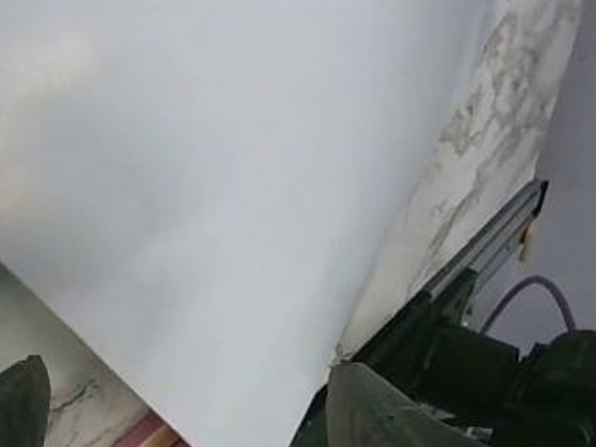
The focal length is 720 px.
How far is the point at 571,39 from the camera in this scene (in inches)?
26.04

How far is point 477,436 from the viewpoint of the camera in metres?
0.49

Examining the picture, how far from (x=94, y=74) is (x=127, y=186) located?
0.03m

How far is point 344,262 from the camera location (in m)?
0.34

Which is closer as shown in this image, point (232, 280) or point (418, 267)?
point (232, 280)

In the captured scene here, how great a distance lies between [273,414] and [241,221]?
0.11m

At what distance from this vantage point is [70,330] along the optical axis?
18.0cm

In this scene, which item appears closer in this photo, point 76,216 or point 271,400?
point 76,216

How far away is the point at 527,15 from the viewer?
0.49 metres

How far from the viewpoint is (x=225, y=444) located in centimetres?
26.7

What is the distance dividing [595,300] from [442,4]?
536 millimetres

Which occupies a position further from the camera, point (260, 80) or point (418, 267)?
point (418, 267)

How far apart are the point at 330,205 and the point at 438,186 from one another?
161 millimetres

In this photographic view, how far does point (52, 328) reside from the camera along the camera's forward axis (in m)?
0.17

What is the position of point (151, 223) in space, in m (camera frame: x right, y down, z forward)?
(-0.040, 0.000, 0.196)

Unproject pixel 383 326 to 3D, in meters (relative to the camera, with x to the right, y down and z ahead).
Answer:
(0.054, 0.066, 0.465)

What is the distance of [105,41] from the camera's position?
0.16 metres

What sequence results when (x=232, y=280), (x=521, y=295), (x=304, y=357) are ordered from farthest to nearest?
(x=521, y=295) → (x=304, y=357) → (x=232, y=280)

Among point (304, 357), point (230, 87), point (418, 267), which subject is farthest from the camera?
point (418, 267)

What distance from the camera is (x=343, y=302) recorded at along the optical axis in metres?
0.36

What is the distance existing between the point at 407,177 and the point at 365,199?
0.174 feet

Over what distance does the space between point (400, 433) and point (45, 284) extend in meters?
0.10

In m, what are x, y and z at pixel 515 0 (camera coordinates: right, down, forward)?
(0.129, -0.132, 0.459)
